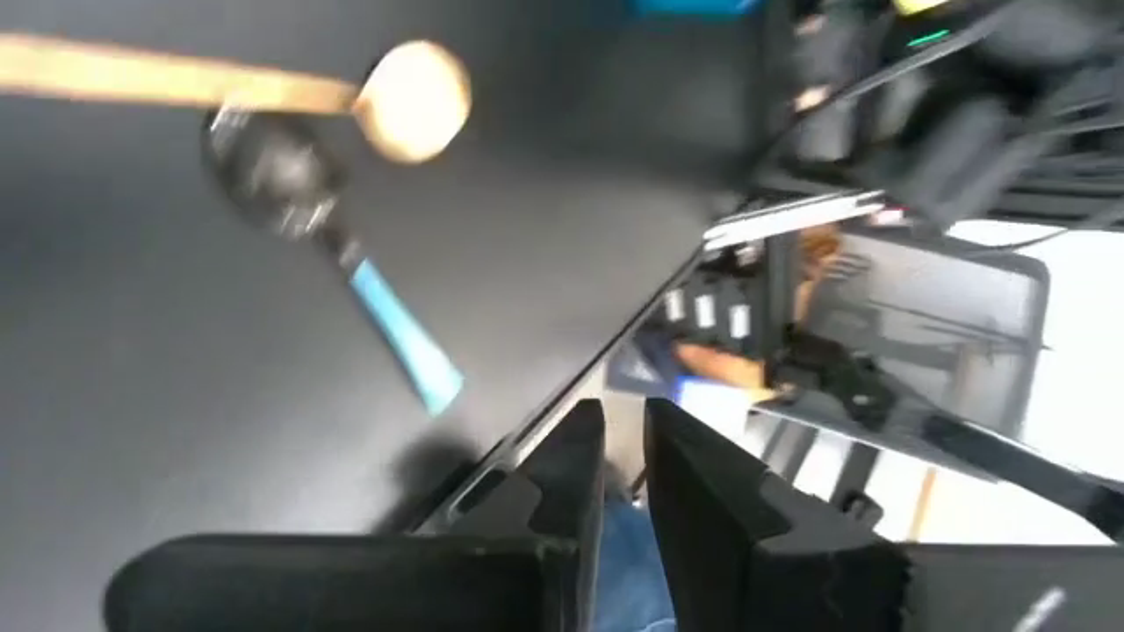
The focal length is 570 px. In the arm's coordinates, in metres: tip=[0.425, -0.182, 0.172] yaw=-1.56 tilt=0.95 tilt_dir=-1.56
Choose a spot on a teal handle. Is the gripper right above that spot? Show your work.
Teal handle: pixel (439, 380)
Going straight down, the gripper lands at: (216, 282)
Offset right in the picture ≈ 0.090 m
Offset up in the picture ≈ -0.072 m
Picture right, in the arm's axes = (cos(yaw), sin(yaw)) = (cos(-1.56), sin(-1.56)) = (0.011, -1.000)
Picture up, in the arm's axes = (-sin(yaw), cos(yaw)) = (1.000, 0.011)
Move = offset right * picture right + offset up * picture up = 0.090 * (0.011, -1.000) + (-0.072) * (1.000, 0.011) = (-0.071, -0.091) m
Goal = tip + move = (0.425, -0.182) + (-0.071, -0.091) = (0.354, -0.273) m
Distance to move = sqrt((-0.071)^2 + (-0.091)^2) = 0.115 m
Lined up (within 0.02 m)? 0.115 >= 0.02, so no
